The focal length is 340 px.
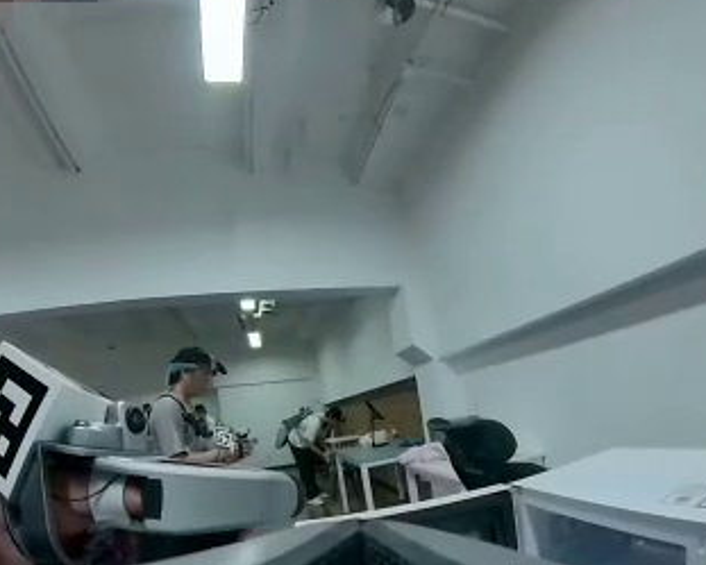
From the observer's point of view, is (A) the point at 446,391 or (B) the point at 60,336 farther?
(B) the point at 60,336

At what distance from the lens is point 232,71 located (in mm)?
1701

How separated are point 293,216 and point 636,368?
269.9cm

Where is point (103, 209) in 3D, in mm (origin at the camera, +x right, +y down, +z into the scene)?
(-2119, -698, 2637)

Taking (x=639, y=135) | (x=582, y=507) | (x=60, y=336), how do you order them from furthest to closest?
(x=60, y=336)
(x=639, y=135)
(x=582, y=507)

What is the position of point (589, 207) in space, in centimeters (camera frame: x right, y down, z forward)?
(103.7, -37.3, 136.2)

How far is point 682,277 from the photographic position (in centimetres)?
103.1

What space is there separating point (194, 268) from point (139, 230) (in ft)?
1.955

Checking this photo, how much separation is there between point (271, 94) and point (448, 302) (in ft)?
6.612

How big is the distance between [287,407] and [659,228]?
504.5cm

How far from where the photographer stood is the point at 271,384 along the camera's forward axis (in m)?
5.099

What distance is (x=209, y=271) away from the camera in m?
2.704

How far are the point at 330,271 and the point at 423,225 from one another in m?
0.880

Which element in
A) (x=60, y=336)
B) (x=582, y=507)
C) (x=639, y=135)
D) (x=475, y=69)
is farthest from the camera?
(x=60, y=336)

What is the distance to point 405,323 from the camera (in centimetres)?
298.2

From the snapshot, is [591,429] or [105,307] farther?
[105,307]

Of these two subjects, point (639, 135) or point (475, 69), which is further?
point (475, 69)

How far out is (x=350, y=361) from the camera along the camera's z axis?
4781 mm

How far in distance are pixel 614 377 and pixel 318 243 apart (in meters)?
2.393

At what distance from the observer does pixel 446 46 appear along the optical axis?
1.958m

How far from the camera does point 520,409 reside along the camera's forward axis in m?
1.912

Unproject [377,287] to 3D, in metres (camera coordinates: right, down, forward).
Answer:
(0.218, 0.036, 3.025)

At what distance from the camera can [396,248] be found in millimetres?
3168
